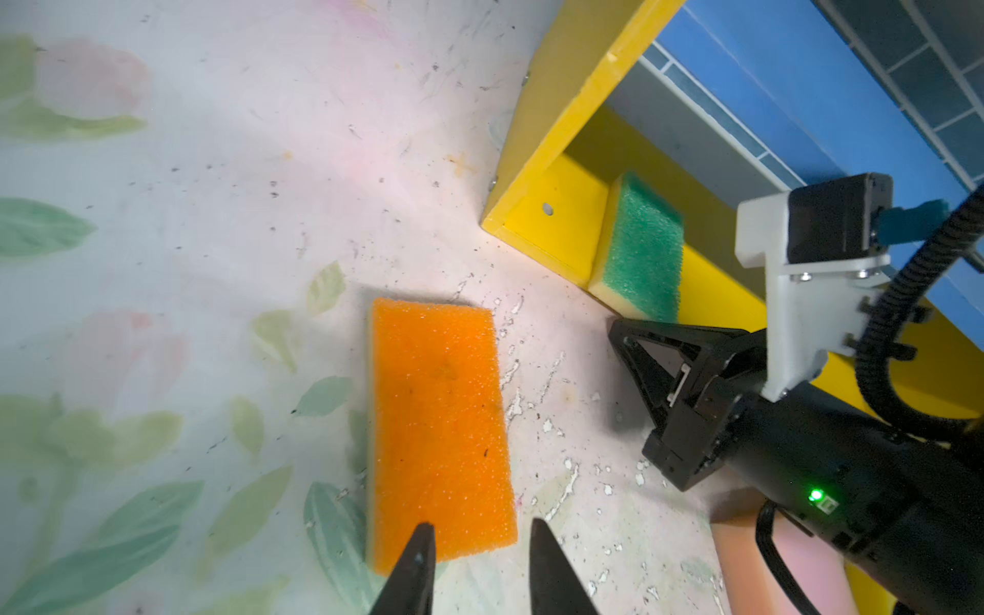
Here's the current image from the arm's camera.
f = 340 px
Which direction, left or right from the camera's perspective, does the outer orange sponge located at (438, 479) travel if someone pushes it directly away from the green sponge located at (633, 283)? Left
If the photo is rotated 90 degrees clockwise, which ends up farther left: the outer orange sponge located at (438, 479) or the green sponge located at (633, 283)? The outer orange sponge
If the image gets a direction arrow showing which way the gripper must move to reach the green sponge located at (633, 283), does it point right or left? Right
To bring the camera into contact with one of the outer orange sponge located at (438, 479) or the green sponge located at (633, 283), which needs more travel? The green sponge
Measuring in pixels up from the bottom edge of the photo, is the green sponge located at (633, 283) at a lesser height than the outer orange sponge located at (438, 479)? No
